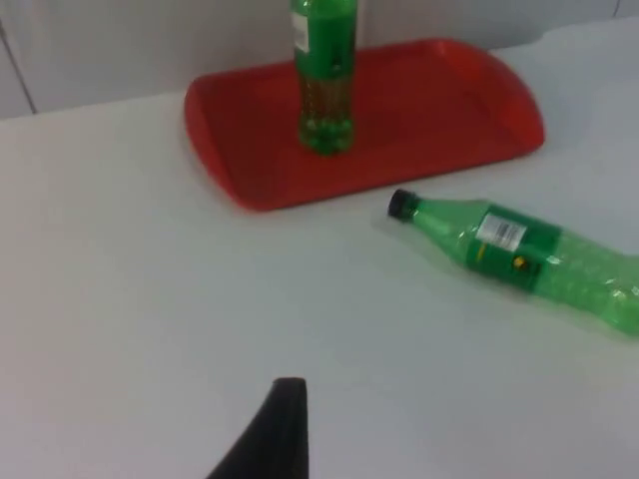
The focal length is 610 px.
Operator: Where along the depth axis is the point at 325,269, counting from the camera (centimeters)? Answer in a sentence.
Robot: The camera sees the point at 325,269 at a depth of 54.8 cm.
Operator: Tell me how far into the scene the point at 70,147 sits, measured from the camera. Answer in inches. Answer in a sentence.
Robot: From the lens, the point at 70,147 is about 26.3 in away.
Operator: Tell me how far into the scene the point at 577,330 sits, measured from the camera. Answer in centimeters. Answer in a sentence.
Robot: Looking through the camera, the point at 577,330 is about 50.4 cm away.
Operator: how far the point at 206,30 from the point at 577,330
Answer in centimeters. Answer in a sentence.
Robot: The vector from the point at 206,30 to the point at 577,330 has a length of 50.9 cm.
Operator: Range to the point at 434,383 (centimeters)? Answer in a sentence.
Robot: Along the camera's viewing axis, the point at 434,383 is 46.8 cm out.
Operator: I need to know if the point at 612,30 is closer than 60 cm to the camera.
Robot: No.
